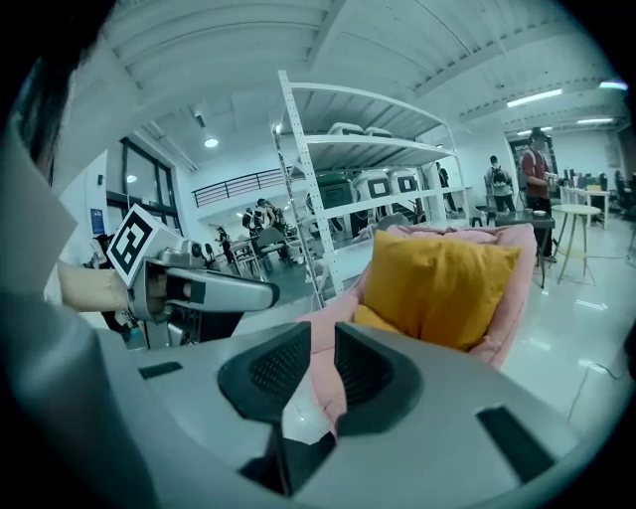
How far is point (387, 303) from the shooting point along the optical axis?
495 mm

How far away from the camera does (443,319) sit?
303mm

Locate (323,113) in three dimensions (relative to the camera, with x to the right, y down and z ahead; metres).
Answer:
(0.004, -1.120, 0.970)

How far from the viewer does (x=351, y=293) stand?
689 millimetres

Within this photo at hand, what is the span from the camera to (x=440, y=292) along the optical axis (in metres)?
0.320

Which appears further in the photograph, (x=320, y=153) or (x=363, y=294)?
(x=320, y=153)

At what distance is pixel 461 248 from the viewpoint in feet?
0.995

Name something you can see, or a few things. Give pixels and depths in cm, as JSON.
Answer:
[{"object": "big cushion", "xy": [437, 289], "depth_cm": 32.8}]

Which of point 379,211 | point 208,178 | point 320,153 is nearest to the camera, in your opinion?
point 320,153

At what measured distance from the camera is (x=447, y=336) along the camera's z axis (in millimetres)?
285

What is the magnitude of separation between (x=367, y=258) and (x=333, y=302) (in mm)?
462

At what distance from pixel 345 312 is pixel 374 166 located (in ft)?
5.093

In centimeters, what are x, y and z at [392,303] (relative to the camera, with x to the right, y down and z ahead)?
(23.8, 18.2, 47.3)

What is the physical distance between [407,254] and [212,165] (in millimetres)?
7120

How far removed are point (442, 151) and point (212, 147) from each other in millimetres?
6986

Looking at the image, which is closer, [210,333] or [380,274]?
[210,333]

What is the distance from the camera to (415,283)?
39.4 cm

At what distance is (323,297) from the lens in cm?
144.6
